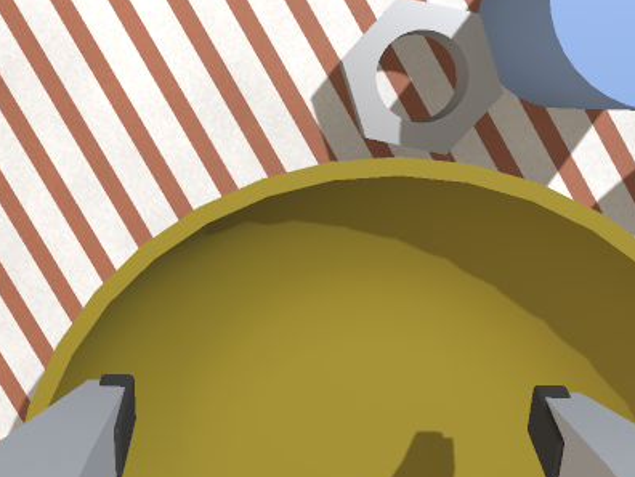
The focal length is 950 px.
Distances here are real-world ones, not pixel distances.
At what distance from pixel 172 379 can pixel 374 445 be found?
0.043 metres

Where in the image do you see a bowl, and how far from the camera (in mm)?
(384, 384), 189 mm

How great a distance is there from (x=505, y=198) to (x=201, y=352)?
0.066 metres

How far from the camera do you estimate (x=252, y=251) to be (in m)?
0.173

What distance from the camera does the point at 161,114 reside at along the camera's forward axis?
185mm

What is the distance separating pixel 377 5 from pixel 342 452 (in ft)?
0.288

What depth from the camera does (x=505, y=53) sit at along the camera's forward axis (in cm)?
16.5

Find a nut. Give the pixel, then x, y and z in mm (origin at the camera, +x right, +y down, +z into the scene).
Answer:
[467, 61], at (27, -32, 171)

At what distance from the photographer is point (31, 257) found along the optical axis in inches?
7.43

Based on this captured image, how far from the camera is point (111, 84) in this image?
0.604ft

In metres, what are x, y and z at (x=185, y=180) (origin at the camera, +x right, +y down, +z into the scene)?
(-0.026, -0.011, 0.187)

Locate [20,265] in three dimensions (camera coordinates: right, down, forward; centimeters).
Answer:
(-6.0, 0.6, 18.9)

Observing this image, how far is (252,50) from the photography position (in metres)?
0.184

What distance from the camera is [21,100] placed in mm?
184

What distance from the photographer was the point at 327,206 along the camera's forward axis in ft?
0.547

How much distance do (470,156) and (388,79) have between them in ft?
0.072
